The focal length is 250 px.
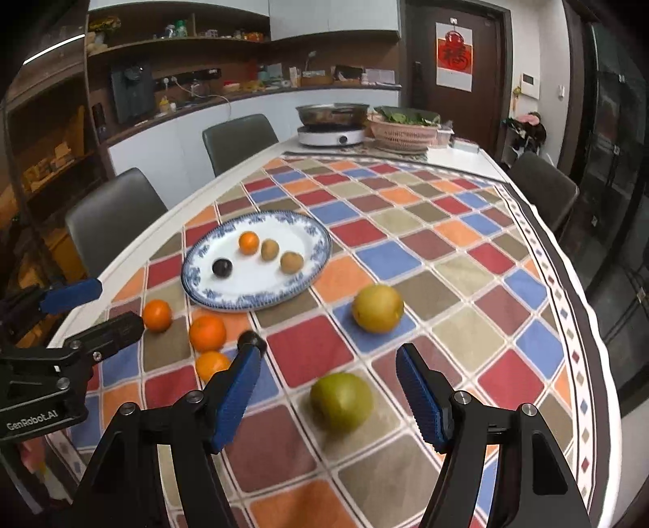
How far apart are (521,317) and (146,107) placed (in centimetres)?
174.7

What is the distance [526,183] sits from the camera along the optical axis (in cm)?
56.0

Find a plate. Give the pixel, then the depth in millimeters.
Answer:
[203,293], 284 millimeters

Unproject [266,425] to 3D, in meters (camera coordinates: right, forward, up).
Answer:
(-0.052, 0.182, -0.124)

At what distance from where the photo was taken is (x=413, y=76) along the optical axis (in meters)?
1.578

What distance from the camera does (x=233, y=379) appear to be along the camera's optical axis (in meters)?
0.088

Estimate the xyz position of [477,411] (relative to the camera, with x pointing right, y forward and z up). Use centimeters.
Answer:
(5.0, 6.5, -4.4)

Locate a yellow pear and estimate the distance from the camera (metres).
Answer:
(378, 308), 0.223 metres

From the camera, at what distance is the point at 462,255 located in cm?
33.2

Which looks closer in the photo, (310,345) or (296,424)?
(296,424)

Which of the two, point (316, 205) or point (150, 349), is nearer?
point (150, 349)

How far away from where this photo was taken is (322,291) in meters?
0.293

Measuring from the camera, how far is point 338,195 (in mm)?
478

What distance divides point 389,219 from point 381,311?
0.234 meters

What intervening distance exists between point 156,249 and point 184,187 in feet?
2.780

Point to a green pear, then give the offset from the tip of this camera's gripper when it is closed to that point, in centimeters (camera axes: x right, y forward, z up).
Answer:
(342, 401), offset (0.8, 2.8, -4.6)

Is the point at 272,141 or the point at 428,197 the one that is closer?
the point at 428,197

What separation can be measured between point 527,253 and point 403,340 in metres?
0.308

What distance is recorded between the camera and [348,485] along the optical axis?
143 mm

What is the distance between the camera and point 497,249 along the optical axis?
342 millimetres
